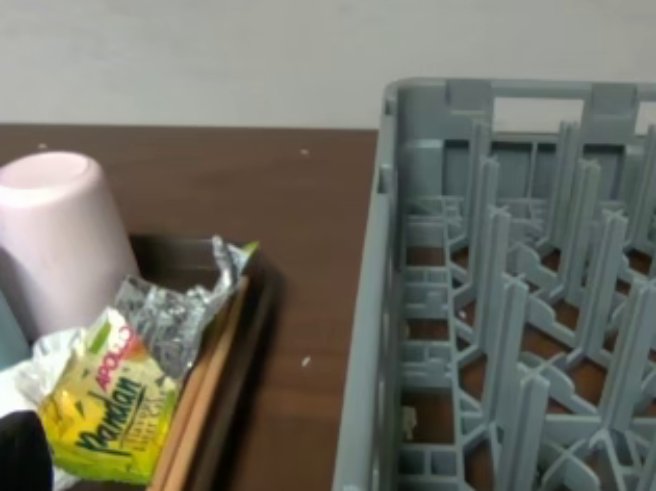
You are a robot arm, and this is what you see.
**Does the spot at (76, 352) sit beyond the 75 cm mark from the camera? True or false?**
False

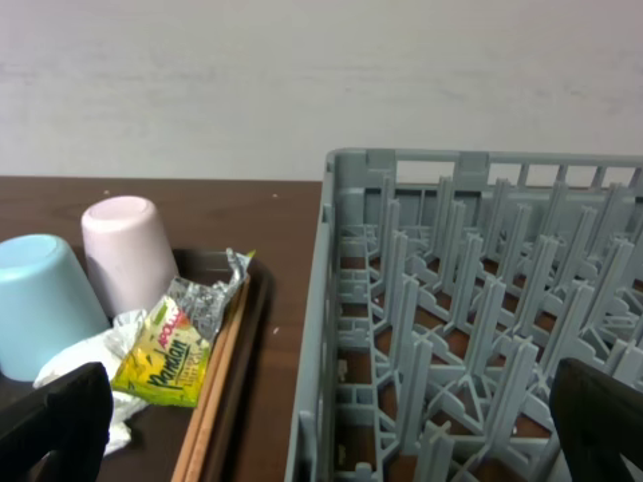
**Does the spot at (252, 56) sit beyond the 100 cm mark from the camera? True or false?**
False

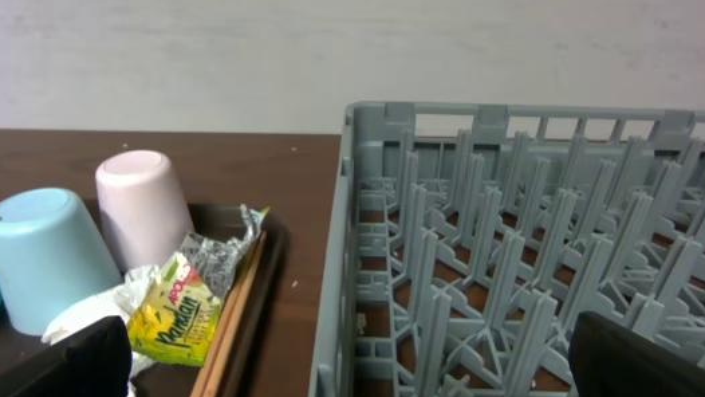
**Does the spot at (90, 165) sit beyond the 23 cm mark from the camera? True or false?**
True

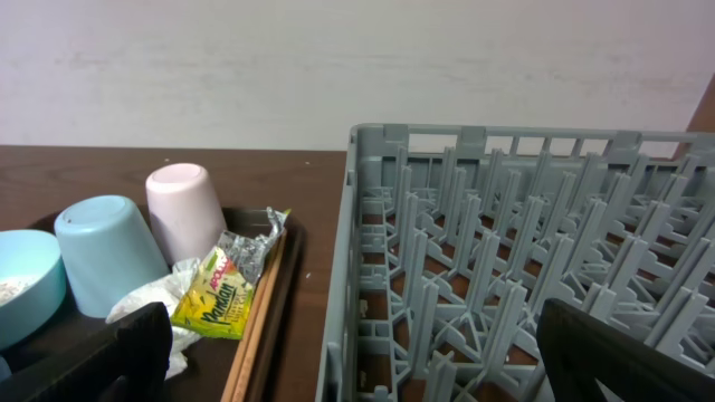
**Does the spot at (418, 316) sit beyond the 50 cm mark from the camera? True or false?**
False

